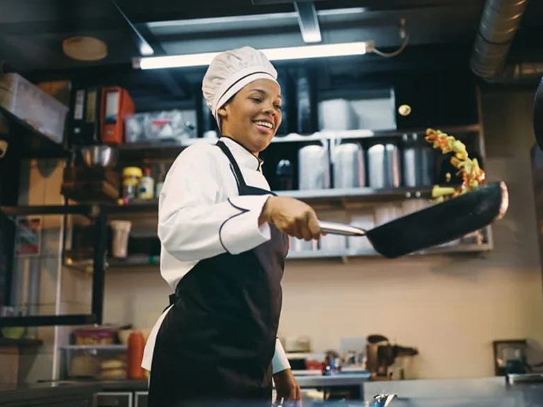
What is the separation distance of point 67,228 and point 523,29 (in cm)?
277

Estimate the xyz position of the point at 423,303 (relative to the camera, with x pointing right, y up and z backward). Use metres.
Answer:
(0.88, -0.58, -3.92)

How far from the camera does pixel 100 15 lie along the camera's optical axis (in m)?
3.41

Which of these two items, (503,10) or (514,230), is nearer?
(503,10)

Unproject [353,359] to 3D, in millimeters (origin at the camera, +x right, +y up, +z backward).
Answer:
(444, -843, -3667)

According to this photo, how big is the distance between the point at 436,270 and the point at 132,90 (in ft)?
7.05

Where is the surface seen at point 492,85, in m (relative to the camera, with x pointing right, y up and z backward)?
(1.32, 0.71, -4.02)

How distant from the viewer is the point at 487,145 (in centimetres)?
409

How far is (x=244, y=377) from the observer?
1.23 meters

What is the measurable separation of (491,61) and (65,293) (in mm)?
2618

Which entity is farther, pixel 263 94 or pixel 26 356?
pixel 26 356

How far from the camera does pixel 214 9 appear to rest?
130 inches

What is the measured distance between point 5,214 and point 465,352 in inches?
105

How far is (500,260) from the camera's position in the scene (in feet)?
12.8

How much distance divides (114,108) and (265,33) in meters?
0.97

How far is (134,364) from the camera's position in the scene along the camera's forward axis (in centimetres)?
358

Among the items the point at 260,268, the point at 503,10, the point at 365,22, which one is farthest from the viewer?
the point at 365,22

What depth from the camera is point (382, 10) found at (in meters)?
3.49

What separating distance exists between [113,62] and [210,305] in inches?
121

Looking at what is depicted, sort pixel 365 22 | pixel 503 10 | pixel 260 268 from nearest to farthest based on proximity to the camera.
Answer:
pixel 260 268 < pixel 503 10 < pixel 365 22

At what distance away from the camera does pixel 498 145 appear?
408 cm

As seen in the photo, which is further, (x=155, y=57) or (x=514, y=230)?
(x=514, y=230)

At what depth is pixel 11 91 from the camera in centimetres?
338
